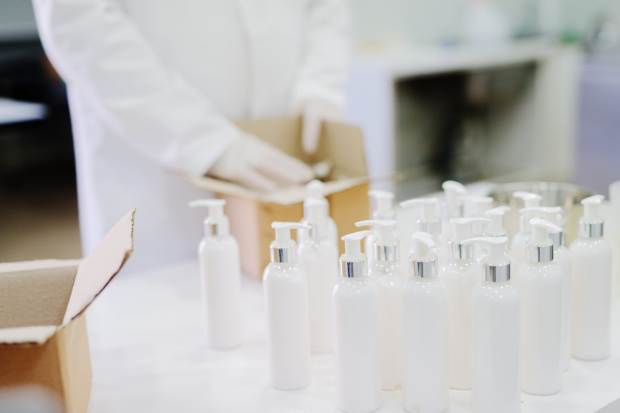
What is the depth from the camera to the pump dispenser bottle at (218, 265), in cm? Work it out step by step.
Edges: (209, 199), (231, 349)
Real span across the line of sight ≈ 20.3 cm
Span in the image = √((231 − 209)² + (349 − 199)²) = 152 px
Focal length ≈ 640 px
Distance = focal length × real span / span in the image = 640 × 20.3 / 152 = 85.5 cm
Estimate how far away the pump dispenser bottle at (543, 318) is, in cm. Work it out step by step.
Edges: (540, 218), (540, 395)
Real span across the line of sight ≈ 18.7 cm
Span in the image = 395 − 218 = 177 px
Distance = focal length × real span / span in the image = 640 × 18.7 / 177 = 67.6 cm
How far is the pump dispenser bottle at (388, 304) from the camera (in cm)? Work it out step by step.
Edges: (372, 219), (400, 388)
Real span across the line of sight ≈ 18.9 cm
Span in the image = √((400 − 372)² + (388 − 219)²) = 171 px
Distance = focal length × real span / span in the image = 640 × 18.9 / 171 = 70.7 cm
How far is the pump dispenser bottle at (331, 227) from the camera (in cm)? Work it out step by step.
Edges: (315, 179), (335, 247)
Real span across the line of sight ≈ 9.9 cm
Span in the image = √((335 − 315)² + (247 − 179)²) = 71 px
Distance = focal length × real span / span in the image = 640 × 9.9 / 71 = 89.2 cm
